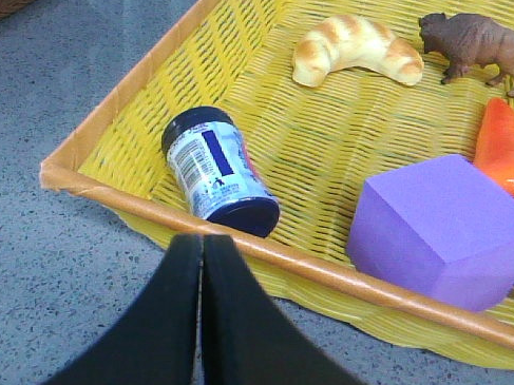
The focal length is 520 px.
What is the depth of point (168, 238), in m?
0.25
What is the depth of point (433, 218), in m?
0.25
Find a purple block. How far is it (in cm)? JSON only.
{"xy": [441, 226], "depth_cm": 24.4}
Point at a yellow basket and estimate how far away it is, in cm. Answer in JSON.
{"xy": [194, 218], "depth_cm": 21.9}
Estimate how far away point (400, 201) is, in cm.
25.6
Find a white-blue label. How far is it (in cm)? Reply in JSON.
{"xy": [217, 171], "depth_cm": 26.6}
